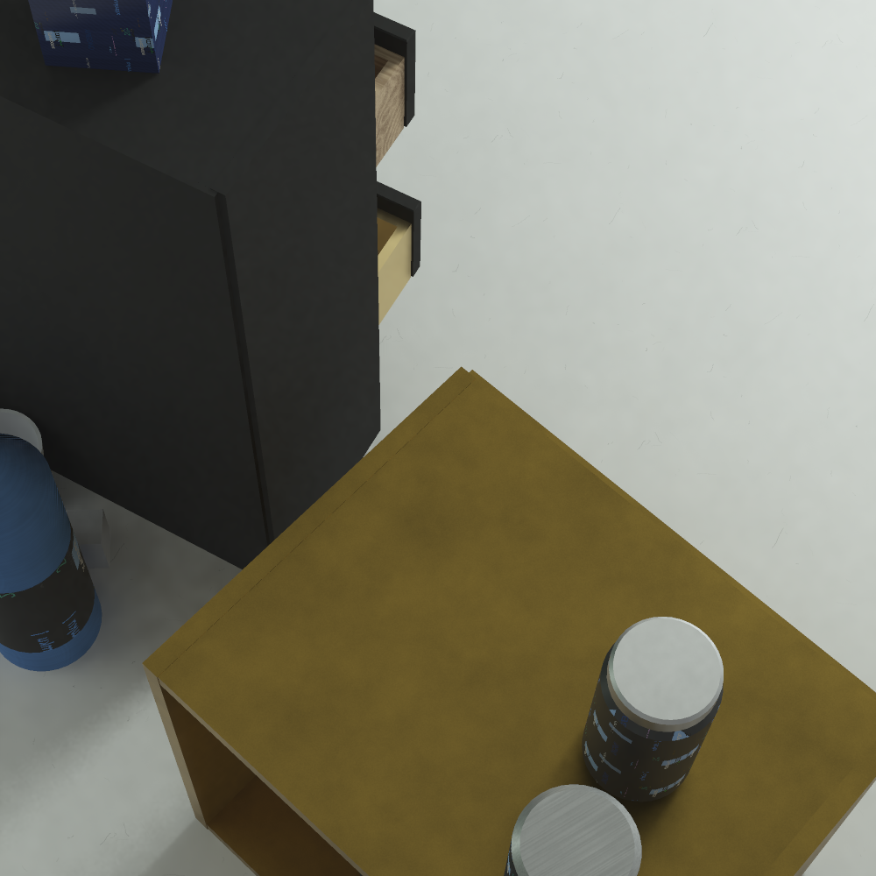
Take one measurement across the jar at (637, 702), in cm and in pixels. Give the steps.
True span ≈ 6.3 cm
Endpoints: (596, 684), (706, 733)
Apparent span = sqrt((706 - 596)^2 + (733 - 684)^2) = 120 px
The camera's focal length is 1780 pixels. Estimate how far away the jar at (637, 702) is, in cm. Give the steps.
Depth = focal length * true span / apparent span = 1780 * 6.3 / 120 = 93.5 cm
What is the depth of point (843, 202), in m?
1.64
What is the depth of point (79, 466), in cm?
144.7
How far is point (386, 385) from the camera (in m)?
1.53
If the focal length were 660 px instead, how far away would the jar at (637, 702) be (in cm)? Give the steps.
Depth = focal length * true span / apparent span = 660 * 6.3 / 120 = 34.6 cm
